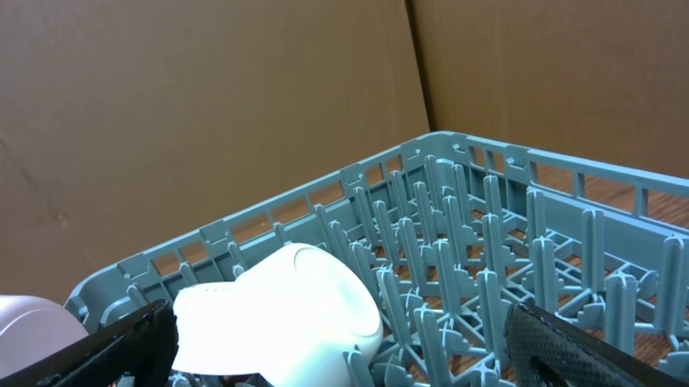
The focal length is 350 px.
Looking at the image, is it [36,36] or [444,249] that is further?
[36,36]

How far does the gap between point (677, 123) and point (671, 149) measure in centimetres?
3.2

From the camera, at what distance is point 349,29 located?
613 mm

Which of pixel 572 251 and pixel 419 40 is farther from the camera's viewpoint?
pixel 419 40

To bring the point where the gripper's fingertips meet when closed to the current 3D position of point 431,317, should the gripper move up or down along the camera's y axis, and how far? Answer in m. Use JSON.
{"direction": "down", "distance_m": 0.044}

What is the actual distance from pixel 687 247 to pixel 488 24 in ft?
1.42

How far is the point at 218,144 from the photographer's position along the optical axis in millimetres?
569

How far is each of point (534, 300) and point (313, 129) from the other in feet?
1.47

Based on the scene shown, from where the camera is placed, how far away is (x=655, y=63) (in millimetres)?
371

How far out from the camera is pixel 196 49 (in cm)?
52.3

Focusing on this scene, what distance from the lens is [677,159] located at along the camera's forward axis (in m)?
0.39

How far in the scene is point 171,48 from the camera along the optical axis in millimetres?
510

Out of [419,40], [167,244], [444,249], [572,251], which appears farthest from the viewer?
[419,40]

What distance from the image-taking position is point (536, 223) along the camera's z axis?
31.0 centimetres

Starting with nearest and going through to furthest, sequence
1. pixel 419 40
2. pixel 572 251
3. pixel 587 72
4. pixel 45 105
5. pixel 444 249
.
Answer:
pixel 444 249, pixel 572 251, pixel 587 72, pixel 45 105, pixel 419 40

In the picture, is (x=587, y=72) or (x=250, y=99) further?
(x=250, y=99)

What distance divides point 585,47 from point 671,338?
1.129 ft

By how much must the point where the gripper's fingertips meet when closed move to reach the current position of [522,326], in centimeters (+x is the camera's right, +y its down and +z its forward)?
(4.6, -0.1, -0.8)

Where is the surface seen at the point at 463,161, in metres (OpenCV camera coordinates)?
(0.162, -0.040, 0.463)

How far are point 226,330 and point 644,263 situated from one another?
335mm

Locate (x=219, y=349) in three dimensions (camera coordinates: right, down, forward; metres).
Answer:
(-0.080, 0.103, 0.226)

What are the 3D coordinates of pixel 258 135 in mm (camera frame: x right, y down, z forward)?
(-140, -95, 593)

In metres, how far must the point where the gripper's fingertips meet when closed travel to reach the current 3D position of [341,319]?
0.14

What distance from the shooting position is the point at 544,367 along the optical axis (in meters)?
0.08

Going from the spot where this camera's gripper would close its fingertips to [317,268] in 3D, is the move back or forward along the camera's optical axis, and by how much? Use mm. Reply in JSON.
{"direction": "forward", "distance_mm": 158}

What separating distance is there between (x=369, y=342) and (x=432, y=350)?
0.136 feet

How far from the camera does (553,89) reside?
0.48m
